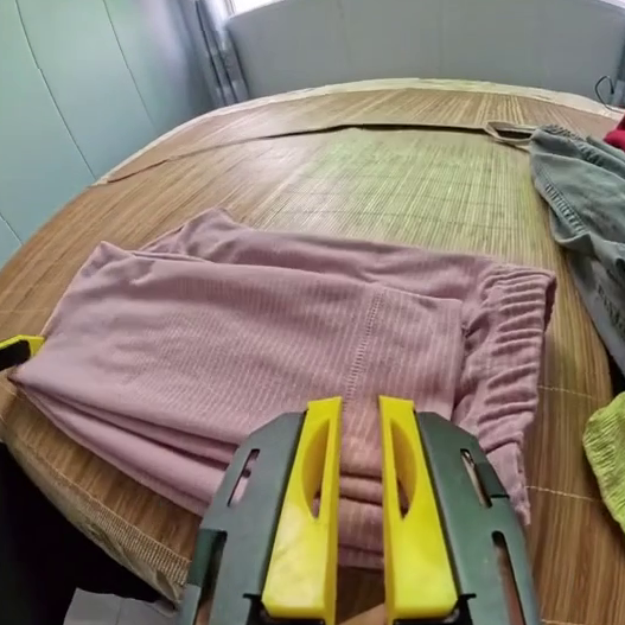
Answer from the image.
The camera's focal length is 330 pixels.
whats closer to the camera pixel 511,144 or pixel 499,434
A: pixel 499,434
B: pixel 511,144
A
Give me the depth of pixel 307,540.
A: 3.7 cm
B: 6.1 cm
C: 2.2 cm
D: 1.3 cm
B
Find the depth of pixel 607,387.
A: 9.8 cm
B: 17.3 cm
B
